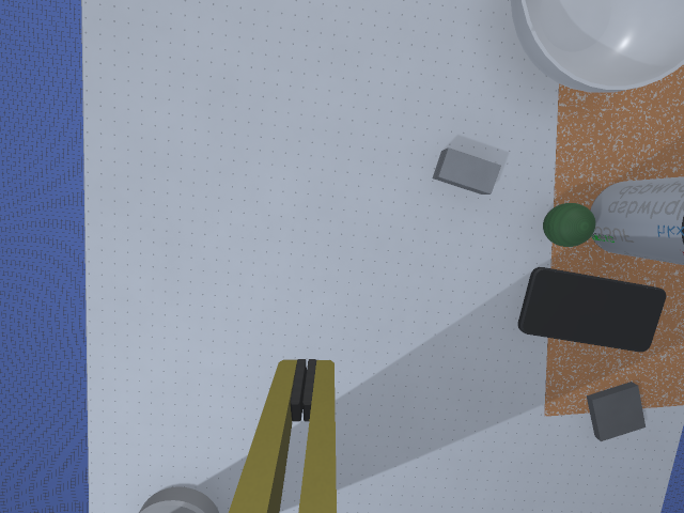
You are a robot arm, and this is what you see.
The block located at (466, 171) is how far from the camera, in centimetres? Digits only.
32.2
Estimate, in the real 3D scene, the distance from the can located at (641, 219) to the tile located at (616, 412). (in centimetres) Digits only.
22.8
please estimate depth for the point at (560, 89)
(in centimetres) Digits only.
33.4
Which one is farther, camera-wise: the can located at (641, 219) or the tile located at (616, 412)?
tile
